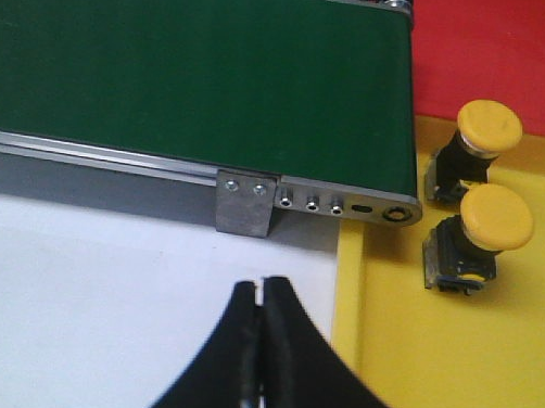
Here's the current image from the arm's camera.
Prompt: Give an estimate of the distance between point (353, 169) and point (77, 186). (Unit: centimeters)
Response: 18 cm.

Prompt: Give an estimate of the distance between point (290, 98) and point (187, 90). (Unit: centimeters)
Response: 6 cm.

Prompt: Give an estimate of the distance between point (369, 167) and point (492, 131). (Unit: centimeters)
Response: 8 cm.

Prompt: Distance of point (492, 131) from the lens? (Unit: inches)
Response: 12 in.

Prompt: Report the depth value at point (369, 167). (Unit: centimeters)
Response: 30 cm.

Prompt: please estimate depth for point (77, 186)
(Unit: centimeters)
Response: 35 cm.

